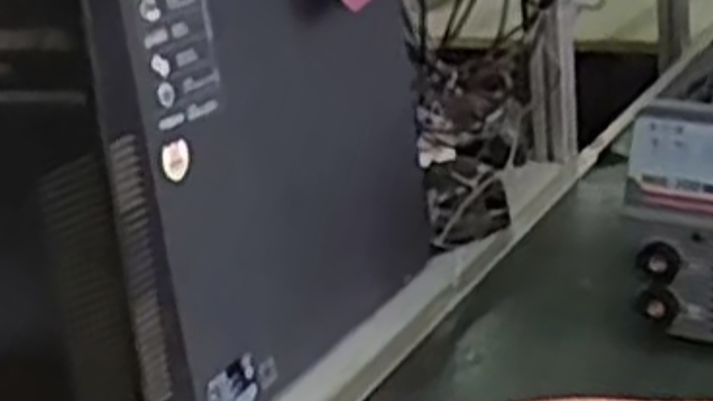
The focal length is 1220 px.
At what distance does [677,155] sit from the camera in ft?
2.884

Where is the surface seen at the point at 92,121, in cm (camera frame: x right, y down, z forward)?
(-15.8, -4.7, 73.6)

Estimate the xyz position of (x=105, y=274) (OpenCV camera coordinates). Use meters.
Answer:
(-0.156, 0.046, 0.767)

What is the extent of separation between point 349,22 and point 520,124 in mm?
475

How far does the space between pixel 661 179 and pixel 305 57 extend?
0.284m

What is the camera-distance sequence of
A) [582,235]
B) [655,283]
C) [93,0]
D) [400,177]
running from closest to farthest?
[93,0] < [655,283] < [400,177] < [582,235]

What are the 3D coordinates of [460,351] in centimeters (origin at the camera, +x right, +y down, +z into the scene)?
(8.0, 11.6, 93.9)

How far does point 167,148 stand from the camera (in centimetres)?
78.7

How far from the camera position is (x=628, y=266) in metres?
0.907

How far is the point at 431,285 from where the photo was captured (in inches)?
42.95

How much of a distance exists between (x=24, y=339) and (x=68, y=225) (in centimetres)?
10.2

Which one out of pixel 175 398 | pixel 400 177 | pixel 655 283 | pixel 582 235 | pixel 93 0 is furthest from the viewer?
pixel 582 235

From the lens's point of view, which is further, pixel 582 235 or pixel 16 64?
pixel 582 235

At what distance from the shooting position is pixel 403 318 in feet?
3.403

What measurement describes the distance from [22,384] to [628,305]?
1.446 feet

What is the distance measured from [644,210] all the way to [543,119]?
49.2 cm

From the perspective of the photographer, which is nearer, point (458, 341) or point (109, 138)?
point (109, 138)

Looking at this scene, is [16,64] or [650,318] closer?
[16,64]

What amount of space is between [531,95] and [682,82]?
400 mm

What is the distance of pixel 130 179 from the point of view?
0.764 m

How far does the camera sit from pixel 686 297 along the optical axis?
0.896 m

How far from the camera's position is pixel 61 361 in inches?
31.57

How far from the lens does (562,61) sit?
131.9cm
